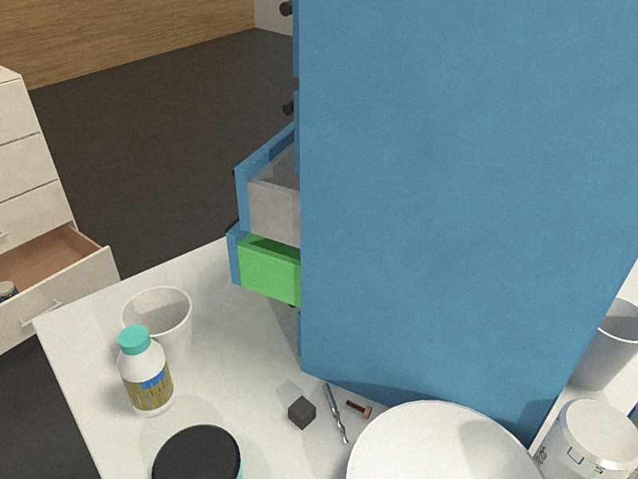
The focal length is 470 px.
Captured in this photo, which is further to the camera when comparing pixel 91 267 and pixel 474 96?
pixel 91 267

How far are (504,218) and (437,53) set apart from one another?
129 mm

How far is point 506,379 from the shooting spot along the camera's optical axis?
1.452 ft

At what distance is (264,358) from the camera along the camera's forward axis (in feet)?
1.968

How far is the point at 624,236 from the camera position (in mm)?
321

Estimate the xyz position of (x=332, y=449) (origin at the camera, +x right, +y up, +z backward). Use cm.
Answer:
(1.5, -22.5, -50.7)

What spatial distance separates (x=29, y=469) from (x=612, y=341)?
143.9 centimetres

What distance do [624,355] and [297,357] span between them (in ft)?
1.223

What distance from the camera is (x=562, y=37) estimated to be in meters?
0.273

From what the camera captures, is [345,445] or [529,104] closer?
[529,104]

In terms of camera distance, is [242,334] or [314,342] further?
[242,334]

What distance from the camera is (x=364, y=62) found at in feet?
1.089

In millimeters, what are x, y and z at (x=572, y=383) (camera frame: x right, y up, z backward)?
(310, -176, -579)

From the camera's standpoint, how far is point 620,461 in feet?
1.239

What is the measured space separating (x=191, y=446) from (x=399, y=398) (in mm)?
227

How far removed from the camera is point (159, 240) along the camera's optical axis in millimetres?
2068

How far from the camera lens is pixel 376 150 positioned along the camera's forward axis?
367 mm
